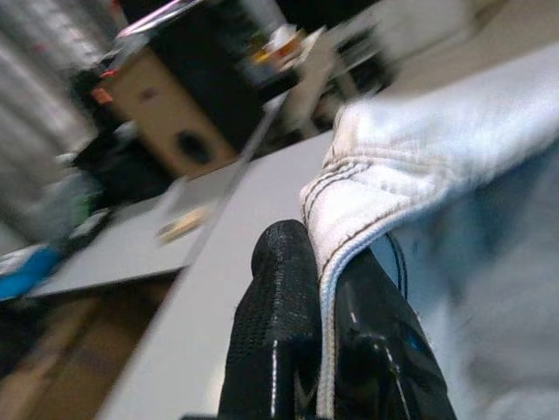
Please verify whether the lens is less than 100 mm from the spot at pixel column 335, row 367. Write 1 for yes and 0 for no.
1
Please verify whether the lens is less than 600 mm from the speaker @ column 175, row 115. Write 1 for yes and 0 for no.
0
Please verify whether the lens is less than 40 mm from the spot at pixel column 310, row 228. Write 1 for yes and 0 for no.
0
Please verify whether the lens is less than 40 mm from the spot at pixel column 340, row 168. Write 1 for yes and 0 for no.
0
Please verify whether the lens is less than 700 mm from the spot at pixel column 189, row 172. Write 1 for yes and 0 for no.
0
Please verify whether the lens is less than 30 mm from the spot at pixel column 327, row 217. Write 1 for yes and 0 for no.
0
